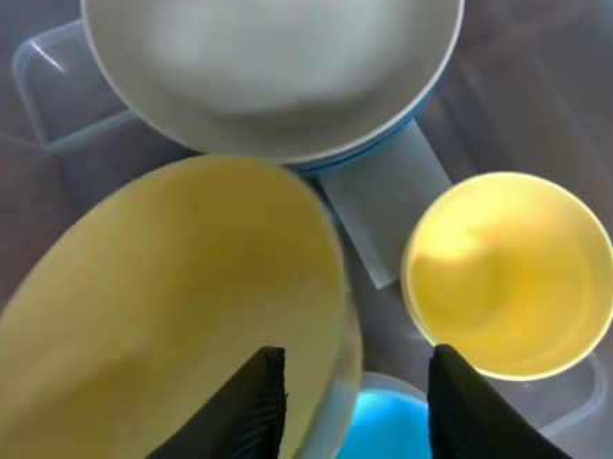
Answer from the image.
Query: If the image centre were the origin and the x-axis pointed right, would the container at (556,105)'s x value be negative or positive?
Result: Positive
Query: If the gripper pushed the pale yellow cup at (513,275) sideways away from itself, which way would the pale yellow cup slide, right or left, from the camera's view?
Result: Right
